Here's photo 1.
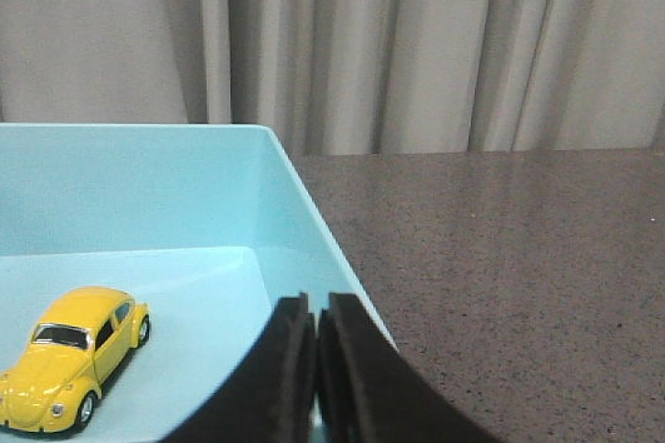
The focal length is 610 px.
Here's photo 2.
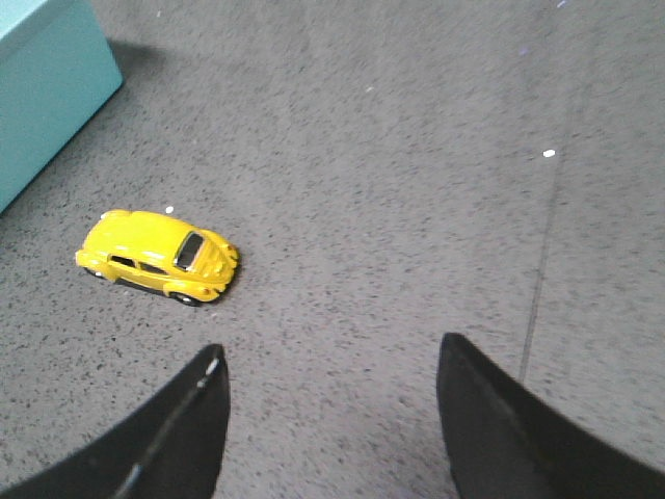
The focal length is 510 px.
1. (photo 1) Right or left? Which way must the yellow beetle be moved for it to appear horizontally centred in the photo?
Right
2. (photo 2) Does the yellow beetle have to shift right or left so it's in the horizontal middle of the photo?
Right
